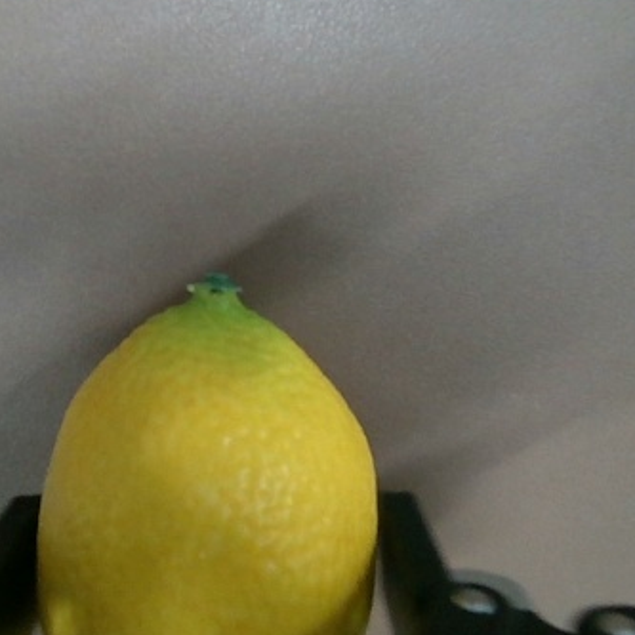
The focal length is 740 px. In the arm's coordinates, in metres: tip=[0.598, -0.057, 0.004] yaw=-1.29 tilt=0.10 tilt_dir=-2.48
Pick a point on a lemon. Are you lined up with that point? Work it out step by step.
Lemon: pixel (206, 504)
Spot straight below the gripper: (215, 501)
Offset right in the image ≈ 0.001 m
Offset up in the image ≈ 0.031 m
Image right, in the arm's axes = (cos(yaw), sin(yaw)) = (cos(-1.29), sin(-1.29)) = (0.277, -0.961)
Image up, in the arm's axes = (-sin(yaw), cos(yaw)) = (0.961, 0.277)
Move = offset right × image right + offset up × image up = 0.001 × (0.277, -0.961) + 0.031 × (0.961, 0.277) = (0.030, 0.008) m
Target = tip + move = (0.598, -0.057) + (0.030, 0.008) = (0.628, -0.049) m
Distance to move = √(0.030² + 0.008²) = 0.031 m
Lined up (within 0.02 m)? 0.031 ≥ 0.02, so no
